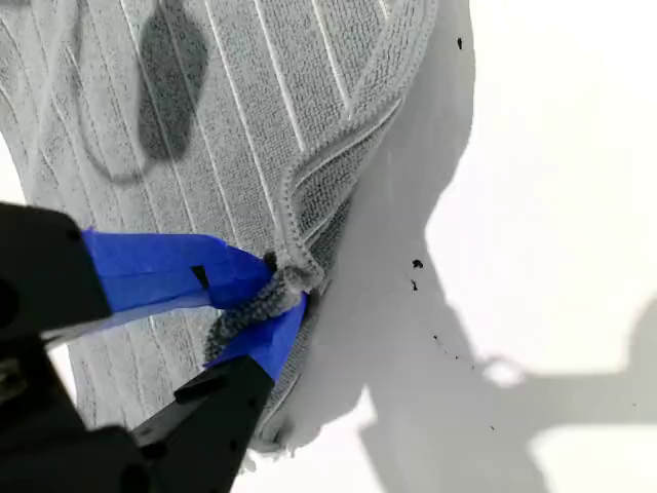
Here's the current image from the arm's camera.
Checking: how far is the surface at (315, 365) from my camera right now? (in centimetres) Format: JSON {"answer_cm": 20.1}
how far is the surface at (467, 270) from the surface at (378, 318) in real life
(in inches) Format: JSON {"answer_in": 1.6}
